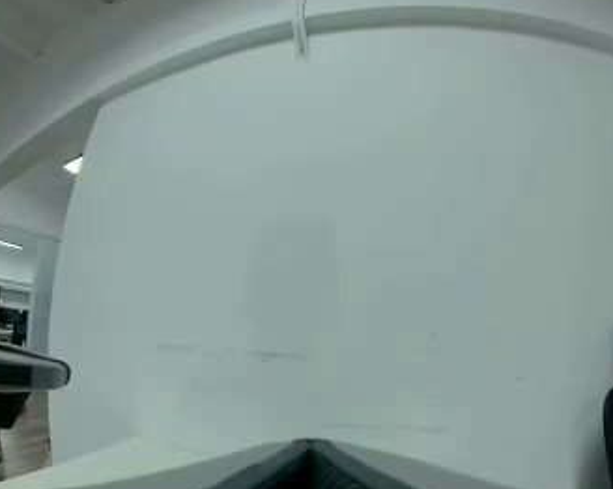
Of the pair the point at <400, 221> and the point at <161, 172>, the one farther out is the point at <161, 172>.
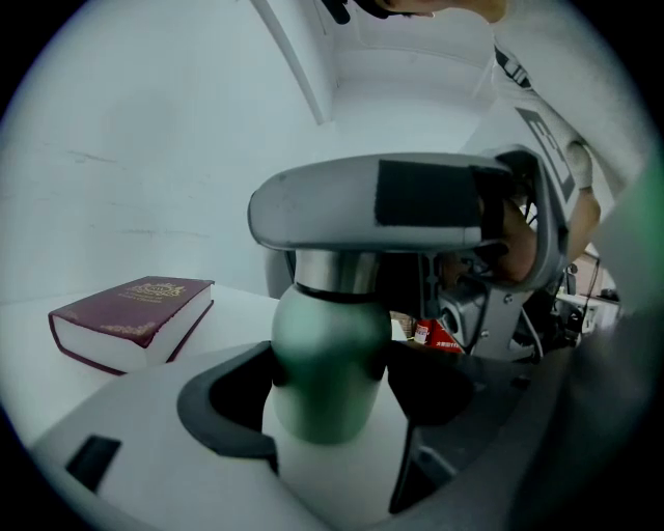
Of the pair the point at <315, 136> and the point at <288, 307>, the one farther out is the point at <315, 136>.
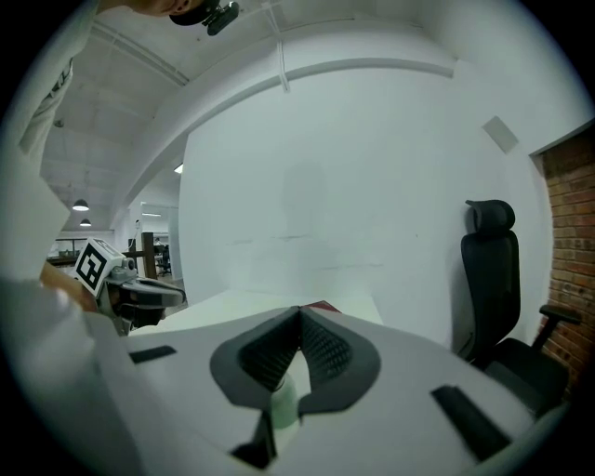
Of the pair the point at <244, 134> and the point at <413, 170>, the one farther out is the point at <244, 134>.
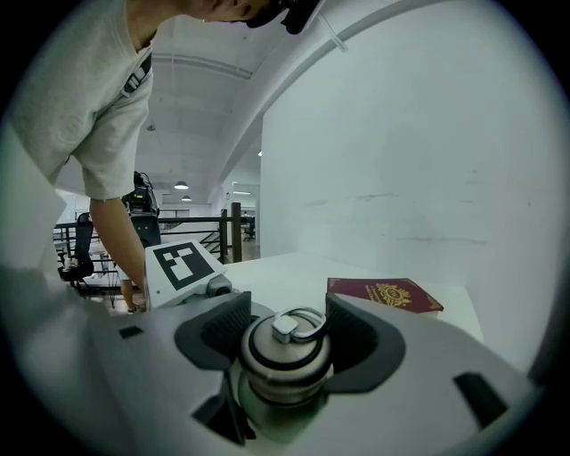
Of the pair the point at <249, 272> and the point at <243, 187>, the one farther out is the point at <243, 187>.
